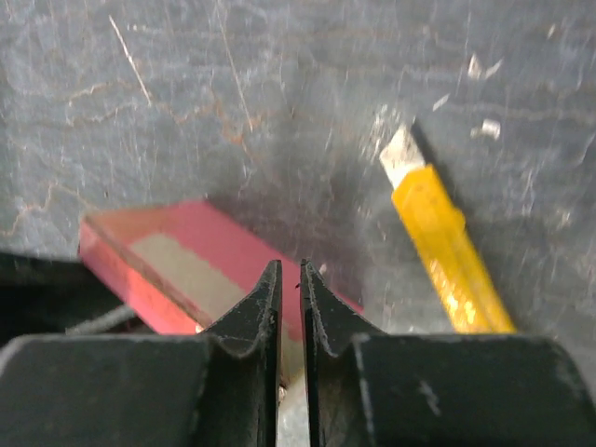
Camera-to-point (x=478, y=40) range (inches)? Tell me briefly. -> Roughly 6 in.
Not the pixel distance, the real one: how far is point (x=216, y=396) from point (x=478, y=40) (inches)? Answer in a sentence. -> It comes to 6 in.
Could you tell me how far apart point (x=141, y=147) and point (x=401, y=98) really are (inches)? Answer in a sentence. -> My estimate is 7 in.
